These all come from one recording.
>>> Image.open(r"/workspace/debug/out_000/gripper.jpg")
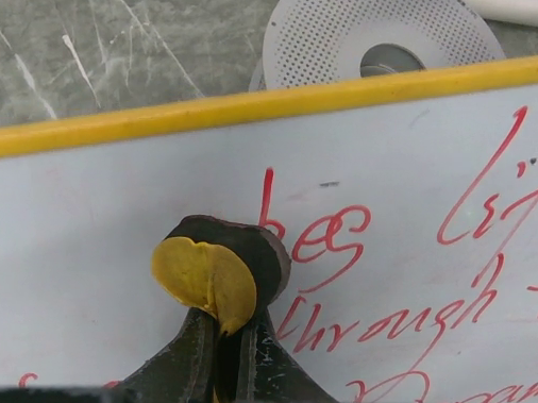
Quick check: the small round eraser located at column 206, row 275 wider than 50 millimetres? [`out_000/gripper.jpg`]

no

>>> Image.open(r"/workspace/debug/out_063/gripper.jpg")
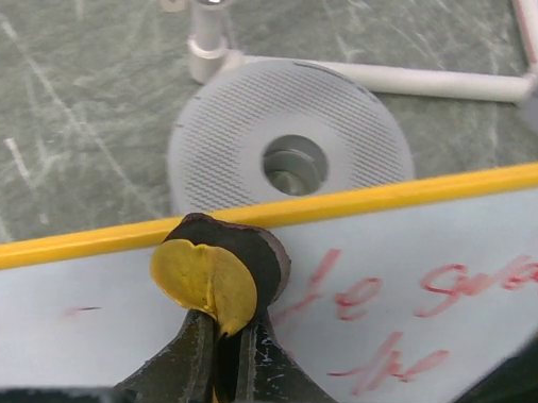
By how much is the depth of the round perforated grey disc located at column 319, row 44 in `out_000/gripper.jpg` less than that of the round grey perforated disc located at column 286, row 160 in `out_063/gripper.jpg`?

59 millimetres

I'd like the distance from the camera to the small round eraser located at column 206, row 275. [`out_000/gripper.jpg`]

121 millimetres

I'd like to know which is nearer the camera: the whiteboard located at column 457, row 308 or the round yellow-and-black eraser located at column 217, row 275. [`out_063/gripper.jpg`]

the round yellow-and-black eraser

